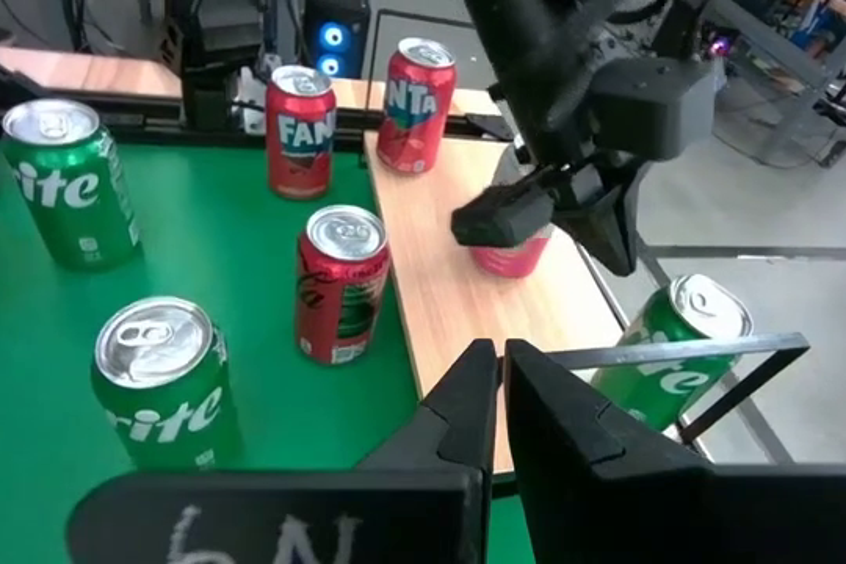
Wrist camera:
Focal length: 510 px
A gripper closing on the red cola can at (343, 260) needs an opening of about 0.058 metres.
The longest visible dimension of the green can at (61, 154) is 0.130 metres.
Judging by eye, the red cola can at (343, 260) is 0.334 metres from the camera.
Taking depth into account, the green canned beverage at (159, 368) and the red cola can at (343, 260) are 0.124 metres apart.
